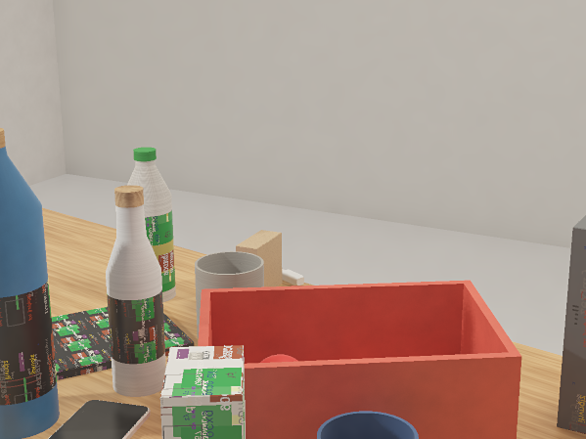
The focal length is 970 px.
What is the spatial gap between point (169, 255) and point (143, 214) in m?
0.30

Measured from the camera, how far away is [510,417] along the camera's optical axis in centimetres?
91.4

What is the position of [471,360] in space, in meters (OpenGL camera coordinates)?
(0.165, -0.130, -0.893)

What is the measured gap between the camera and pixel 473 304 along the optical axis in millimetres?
1036

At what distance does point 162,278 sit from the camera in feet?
4.40

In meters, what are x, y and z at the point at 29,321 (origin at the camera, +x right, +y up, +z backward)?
(-0.260, -0.101, -0.976)

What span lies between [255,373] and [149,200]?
0.48m

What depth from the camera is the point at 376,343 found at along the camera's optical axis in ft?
3.58

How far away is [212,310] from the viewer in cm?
106.5

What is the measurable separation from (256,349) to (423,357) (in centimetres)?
24.7

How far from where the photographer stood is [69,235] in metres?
1.64

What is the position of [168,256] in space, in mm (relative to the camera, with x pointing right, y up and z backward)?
(-170, -51, -1340)

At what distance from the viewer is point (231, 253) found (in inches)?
49.47

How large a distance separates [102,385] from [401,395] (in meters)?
0.38

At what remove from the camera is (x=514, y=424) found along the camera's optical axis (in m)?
0.92

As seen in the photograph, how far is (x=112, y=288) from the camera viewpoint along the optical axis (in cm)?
105.6
